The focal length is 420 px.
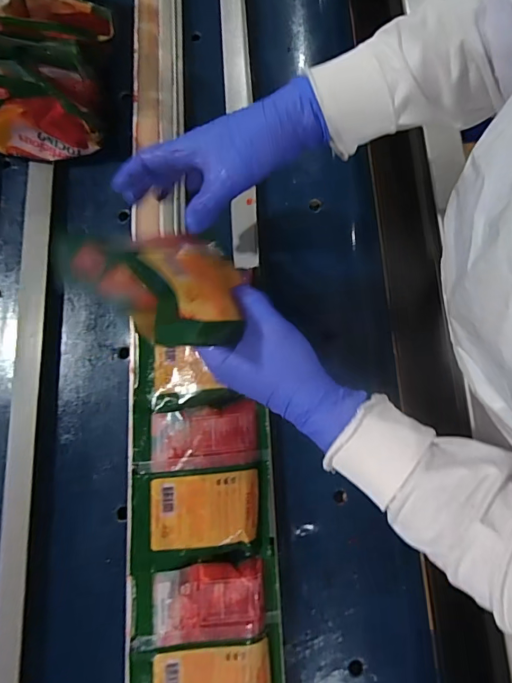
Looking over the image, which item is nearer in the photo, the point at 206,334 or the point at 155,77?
the point at 206,334

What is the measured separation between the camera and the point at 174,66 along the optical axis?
507 millimetres

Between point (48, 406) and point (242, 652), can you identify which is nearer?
point (242, 652)

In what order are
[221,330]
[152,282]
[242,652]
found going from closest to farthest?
[152,282]
[221,330]
[242,652]

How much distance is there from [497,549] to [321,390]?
13.8 centimetres

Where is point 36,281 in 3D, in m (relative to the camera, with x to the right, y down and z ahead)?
(-0.244, -0.075, 0.517)

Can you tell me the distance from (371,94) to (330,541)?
0.404 m

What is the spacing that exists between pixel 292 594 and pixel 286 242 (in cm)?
36.1

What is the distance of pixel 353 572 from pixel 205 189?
0.381 m

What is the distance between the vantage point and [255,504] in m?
0.425

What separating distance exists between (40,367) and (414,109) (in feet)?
1.496

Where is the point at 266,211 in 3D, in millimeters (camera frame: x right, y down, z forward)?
(14, -154, 479)

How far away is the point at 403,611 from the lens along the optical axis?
44.2 centimetres

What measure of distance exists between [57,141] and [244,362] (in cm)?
37.5

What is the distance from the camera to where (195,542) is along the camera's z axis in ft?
1.381

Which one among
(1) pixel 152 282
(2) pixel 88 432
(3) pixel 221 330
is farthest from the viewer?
(2) pixel 88 432

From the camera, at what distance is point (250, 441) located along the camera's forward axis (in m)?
0.435

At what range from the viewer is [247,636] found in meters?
0.411

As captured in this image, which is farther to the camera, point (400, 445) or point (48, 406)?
point (48, 406)

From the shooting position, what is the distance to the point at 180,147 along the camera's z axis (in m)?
0.321

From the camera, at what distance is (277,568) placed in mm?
431

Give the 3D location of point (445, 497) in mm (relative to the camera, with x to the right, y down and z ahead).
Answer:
(119, 94, 261)

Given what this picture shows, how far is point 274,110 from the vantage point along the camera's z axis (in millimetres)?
291
